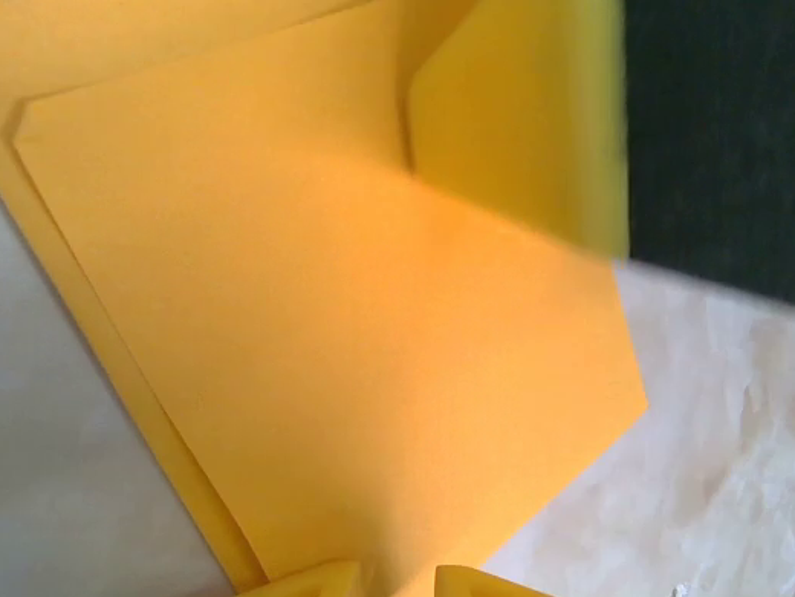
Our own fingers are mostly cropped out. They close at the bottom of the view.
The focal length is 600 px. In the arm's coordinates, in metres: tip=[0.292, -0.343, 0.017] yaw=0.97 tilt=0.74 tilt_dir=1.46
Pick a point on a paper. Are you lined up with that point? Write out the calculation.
Paper: at (355, 352)
Spot straight below the gripper: (377, 581)
Gap right in the image ≈ -0.004 m
Gap up in the image ≈ 0.038 m
Image right, in the arm's axes = (cos(yaw), sin(yaw)) = (cos(0.97), sin(0.97)) = (0.565, 0.825)
Image up, in the arm's axes = (-sin(yaw), cos(yaw)) = (-0.825, 0.565)
Move = gap right * image right + gap up * image up = -0.004 * (0.565, 0.825) + 0.038 * (-0.825, 0.565) = (-0.034, 0.018) m
Goal = tip + move = (0.292, -0.343) + (-0.034, 0.018) = (0.258, -0.325) m
Distance to move = sqrt((-0.034)^2 + 0.018^2) = 0.038 m
Lined up (within 0.02 m)? 0.038 >= 0.02, so no
